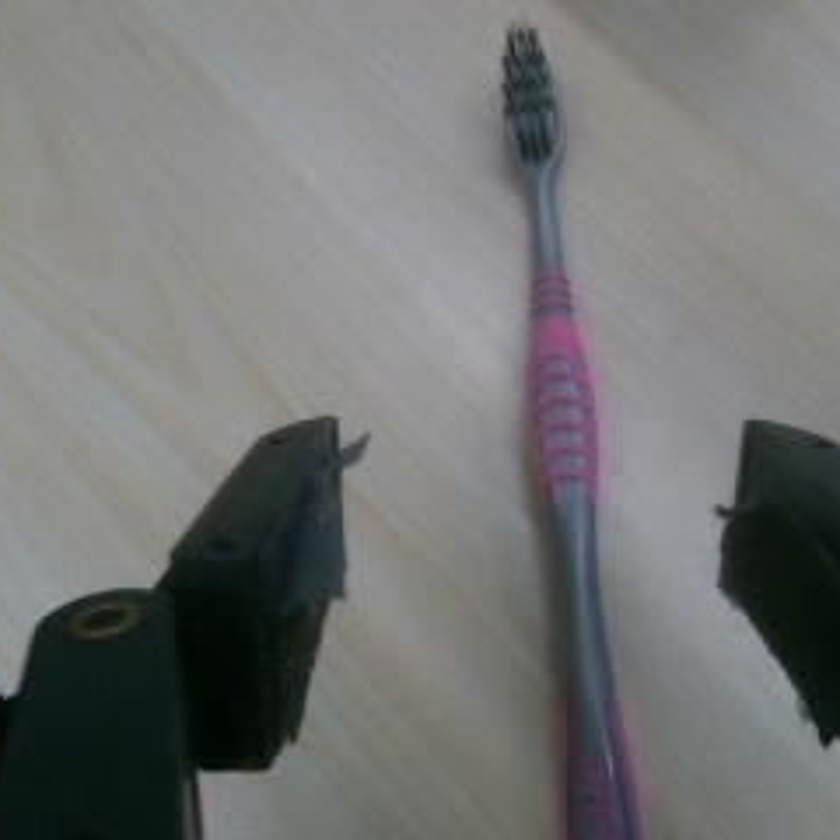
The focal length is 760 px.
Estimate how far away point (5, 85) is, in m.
0.178
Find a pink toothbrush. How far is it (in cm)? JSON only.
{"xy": [558, 379], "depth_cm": 15.2}
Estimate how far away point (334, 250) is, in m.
0.167
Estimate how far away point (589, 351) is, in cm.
16.1
